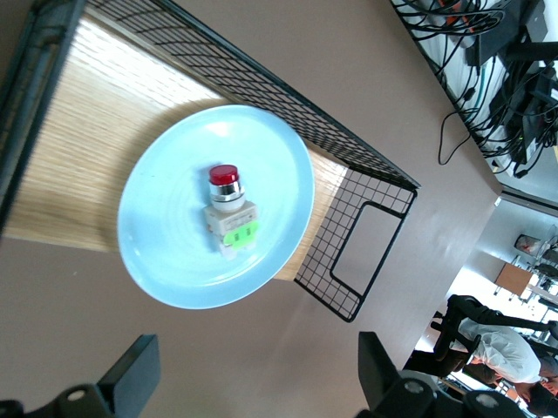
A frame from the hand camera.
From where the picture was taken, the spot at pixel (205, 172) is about 11.0 inches away.
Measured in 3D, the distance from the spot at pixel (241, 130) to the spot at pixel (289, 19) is 10.4 inches.
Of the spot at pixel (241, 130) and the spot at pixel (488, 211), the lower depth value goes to the spot at pixel (241, 130).
